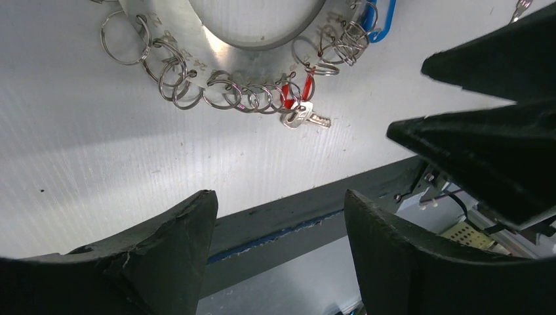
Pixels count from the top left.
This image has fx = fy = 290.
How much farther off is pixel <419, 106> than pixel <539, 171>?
0.181 metres.
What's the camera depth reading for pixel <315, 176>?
0.279 metres.
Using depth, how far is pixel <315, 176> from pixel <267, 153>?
0.073 metres.
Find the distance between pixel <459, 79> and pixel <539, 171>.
0.081 metres.
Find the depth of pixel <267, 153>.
0.224 metres.
